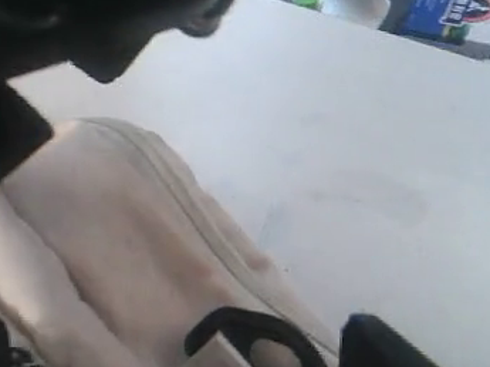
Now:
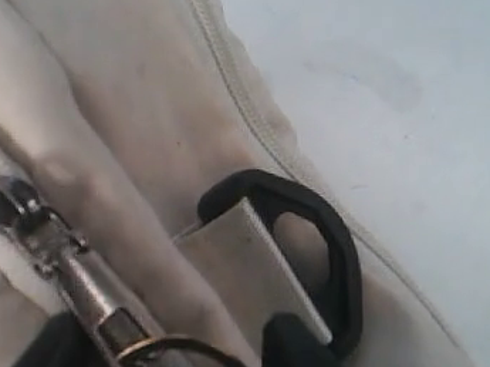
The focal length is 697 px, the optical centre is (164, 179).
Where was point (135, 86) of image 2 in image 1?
[123, 255]
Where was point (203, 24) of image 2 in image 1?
[177, 196]
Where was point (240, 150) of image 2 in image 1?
[222, 291]
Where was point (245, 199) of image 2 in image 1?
[219, 333]
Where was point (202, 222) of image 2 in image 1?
[189, 357]
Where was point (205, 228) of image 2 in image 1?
[189, 361]
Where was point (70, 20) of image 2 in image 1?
[65, 216]
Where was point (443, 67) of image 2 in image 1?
[443, 175]
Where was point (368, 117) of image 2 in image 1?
[379, 232]
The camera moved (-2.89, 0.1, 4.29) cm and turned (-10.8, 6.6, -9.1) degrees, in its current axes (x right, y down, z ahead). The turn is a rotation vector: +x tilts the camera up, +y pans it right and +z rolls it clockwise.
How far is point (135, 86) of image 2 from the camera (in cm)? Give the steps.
Same point in image 1: (123, 255)
Lens distortion: small
Corrected for the turn = (123, 255) rotated by (10.8, -6.6, 9.1) degrees = (41, 110)
Parallax in x = 41 − 135 = -94 px
Pixels from centre = 41 − 164 = -123 px
Depth = (focal length × move right − pixels from centre × move ahead) / parallax = (697 × (-2.89) − (-123) × 4.29) / (-94) = (-2014.33 − (-527.67)) / (-94) = -1486.66 / (-94) = 15.8 cm
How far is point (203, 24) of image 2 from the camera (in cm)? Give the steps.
Same point in image 1: (177, 196)
Lens distortion: small
Corrected for the turn = (177, 196) rotated by (10.8, -6.6, 9.1) degrees = (104, 59)
Parallax in x = 104 − 203 = -99 px
Pixels from centre = 104 − 164 = -60 px
Depth = (focal length × move right − pixels from centre × move ahead) / parallax = (697 × (-2.89) − (-60) × 4.29) / (-99) = (-2014.33 − (-257.4)) / (-99) = -1756.93 / (-99) = 17.7 cm
